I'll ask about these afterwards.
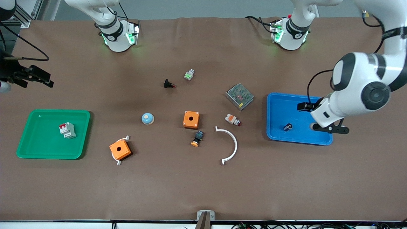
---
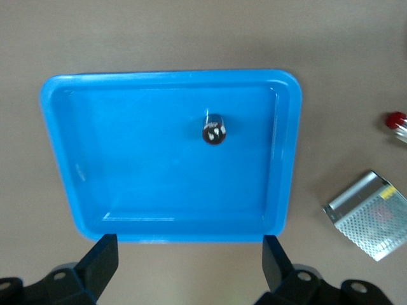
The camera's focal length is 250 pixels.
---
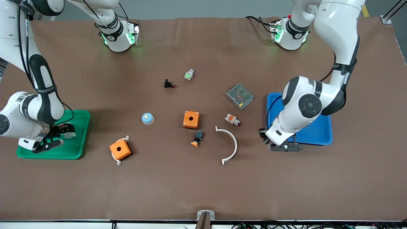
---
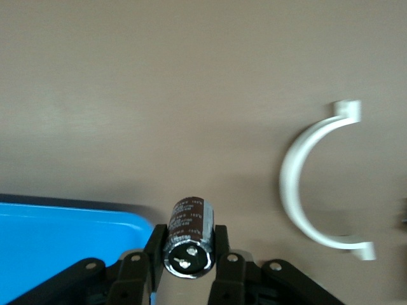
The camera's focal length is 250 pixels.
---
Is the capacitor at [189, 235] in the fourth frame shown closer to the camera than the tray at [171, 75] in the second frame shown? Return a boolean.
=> true
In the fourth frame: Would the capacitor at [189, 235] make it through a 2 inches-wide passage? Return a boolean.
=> true
